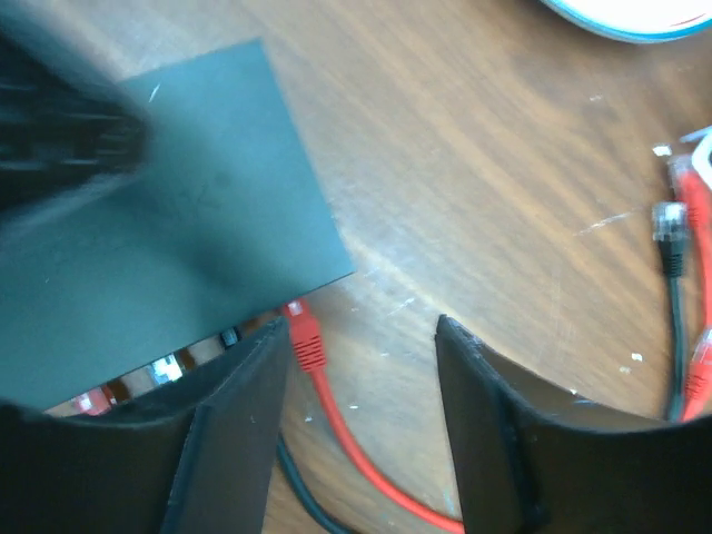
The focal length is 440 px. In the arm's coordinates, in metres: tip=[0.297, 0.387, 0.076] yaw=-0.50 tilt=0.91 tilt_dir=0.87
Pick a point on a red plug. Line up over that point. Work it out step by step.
Red plug: pixel (302, 335)
Where the gripper would land: (331, 312)
Gap right in the image ≈ -0.016 m
Gap up in the image ≈ -0.008 m
Image right, in the arm's axes = (cos(yaw), sin(yaw)) = (cos(-0.50), sin(-0.50)) = (0.878, -0.479)
Image up, in the arm's axes = (-sin(yaw), cos(yaw)) = (0.479, 0.878)
Move = gap right × image right + gap up × image up = -0.016 × (0.878, -0.479) + (-0.008) × (0.479, 0.878) = (-0.018, 0.001) m
New position = tip + move = (0.297, 0.387) + (-0.018, 0.001) = (0.279, 0.388) m
Distance to move = √((-0.018)² + 0.001²) = 0.018 m
Lined up to begin with (within 0.02 m)? 0.018 < 0.02, so yes
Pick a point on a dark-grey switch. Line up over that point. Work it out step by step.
Dark-grey switch: pixel (168, 279)
Where the gripper would land: (331, 312)
Gap right in the image ≈ -0.067 m
Gap up in the image ≈ 0.016 m
Image right, in the arm's axes = (cos(yaw), sin(yaw)) = (cos(-0.50), sin(-0.50)) = (0.878, -0.479)
Image up, in the arm's axes = (-sin(yaw), cos(yaw)) = (0.479, 0.878)
Move = gap right × image right + gap up × image up = -0.067 × (0.878, -0.479) + 0.016 × (0.479, 0.878) = (-0.051, 0.046) m
New position = tip + move = (0.297, 0.387) + (-0.051, 0.046) = (0.246, 0.433) m
Distance to move = √((-0.051)² + 0.046²) = 0.069 m
Lined up to begin with (within 0.02 m)? 0.069 ≥ 0.02, so no
